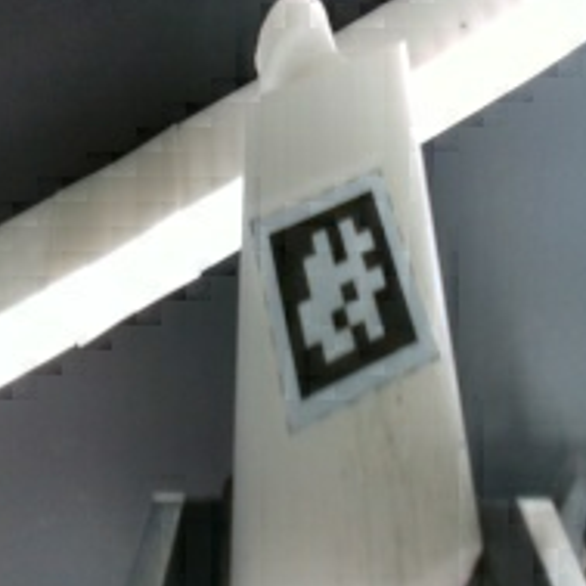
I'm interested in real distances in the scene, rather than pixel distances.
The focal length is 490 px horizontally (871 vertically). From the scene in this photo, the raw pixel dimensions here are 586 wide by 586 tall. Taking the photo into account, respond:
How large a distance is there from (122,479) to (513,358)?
10.25 inches

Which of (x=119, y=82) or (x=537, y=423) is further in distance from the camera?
(x=537, y=423)

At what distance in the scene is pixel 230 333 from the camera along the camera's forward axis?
0.26m

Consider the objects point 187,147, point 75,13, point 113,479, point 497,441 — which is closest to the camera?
point 75,13

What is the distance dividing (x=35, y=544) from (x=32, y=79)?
0.616 feet

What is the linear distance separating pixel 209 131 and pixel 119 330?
0.278 ft

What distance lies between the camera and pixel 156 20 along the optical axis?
0.18 m

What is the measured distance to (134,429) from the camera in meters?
0.28

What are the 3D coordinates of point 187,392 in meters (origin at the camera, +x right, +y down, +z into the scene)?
(-0.059, 0.031, 0.277)

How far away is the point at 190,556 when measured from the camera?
8.4cm

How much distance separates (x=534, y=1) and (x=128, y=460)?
0.25 m

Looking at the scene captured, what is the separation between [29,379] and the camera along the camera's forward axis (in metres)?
0.25

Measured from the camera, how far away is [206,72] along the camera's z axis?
196 mm

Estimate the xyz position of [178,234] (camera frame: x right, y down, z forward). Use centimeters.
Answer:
(-4.3, -1.3, 18.8)

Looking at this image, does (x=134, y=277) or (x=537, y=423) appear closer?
(x=134, y=277)

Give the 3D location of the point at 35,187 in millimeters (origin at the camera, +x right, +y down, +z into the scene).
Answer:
(-103, -24, 202)

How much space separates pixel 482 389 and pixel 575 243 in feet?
0.28

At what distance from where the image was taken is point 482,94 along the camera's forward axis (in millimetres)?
190

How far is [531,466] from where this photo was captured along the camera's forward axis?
418 millimetres

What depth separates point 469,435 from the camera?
1.218 ft

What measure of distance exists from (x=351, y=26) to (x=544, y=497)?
0.37 meters

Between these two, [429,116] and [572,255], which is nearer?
[429,116]

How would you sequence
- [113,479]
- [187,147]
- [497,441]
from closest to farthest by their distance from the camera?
1. [187,147]
2. [113,479]
3. [497,441]
